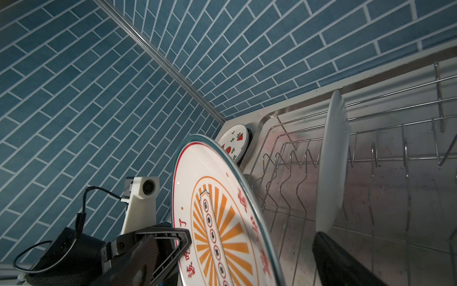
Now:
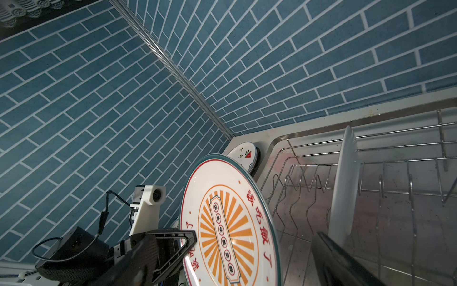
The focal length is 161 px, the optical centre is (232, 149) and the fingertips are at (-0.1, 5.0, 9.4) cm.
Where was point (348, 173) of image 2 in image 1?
[336, 145]
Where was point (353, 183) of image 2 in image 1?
[342, 155]
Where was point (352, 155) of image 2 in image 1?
[340, 124]
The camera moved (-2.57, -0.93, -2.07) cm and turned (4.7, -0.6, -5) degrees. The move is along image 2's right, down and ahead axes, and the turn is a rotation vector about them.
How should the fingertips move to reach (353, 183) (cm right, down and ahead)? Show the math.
Match in image 1: (342, 155)
Lens distortion: small
Corrected for the turn = (342, 155) rotated by (-4.7, 0.6, 5) degrees = (344, 178)
Disparity in x = 344 − 353 = -9 px, too small to triangulate
Depth ≈ 19.2 cm
Right of the camera ≈ 14.4 cm
Down from the camera ≈ 3.7 cm
From the fingertips = (right, down, depth) − fingertips = (14.4, 3.7, 19.2) − (-0.1, 5.0, 9.4) = (14.5, -1.3, 9.8) cm
Between the fingers? no
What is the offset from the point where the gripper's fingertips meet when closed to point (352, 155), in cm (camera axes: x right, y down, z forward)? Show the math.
Match in image 1: (340, 124)
Lens distortion: small
Corrected for the turn = (340, 124) rotated by (-4.7, 0.6, 5) degrees = (343, 147)
Disparity in x = 343 − 352 = -9 px, too small to triangulate
Depth ≈ 19.7 cm
Right of the camera = (x − centre x) × depth ÷ focal length = (352 − 232) × 19.7 ÷ 161 = 14.7 cm
Down from the camera = (y − centre y) × depth ÷ focal length = (155 − 149) × 19.7 ÷ 161 = 0.7 cm
From the fingertips = (right, down, depth) − fingertips = (14.7, 0.7, 19.7) − (-0.1, 5.0, 9.4) = (14.8, -4.3, 10.3) cm
Between the fingers? no
